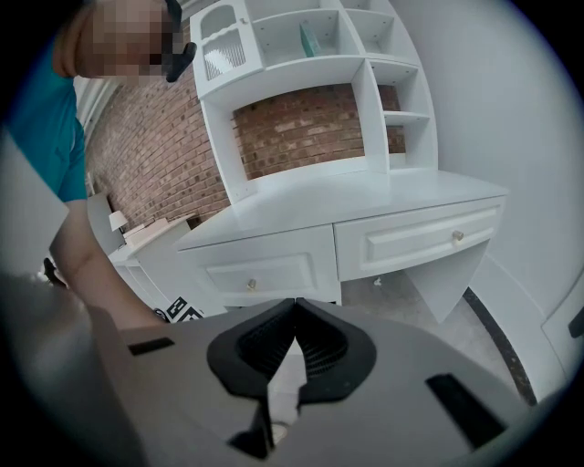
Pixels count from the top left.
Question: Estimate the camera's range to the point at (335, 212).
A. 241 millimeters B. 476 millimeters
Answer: A

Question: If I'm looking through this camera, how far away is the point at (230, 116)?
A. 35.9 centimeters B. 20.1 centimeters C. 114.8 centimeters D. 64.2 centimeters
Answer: D

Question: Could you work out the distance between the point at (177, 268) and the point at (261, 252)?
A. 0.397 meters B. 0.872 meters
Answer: B

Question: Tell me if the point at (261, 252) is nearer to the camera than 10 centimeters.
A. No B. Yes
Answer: A

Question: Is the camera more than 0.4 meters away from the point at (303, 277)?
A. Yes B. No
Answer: B

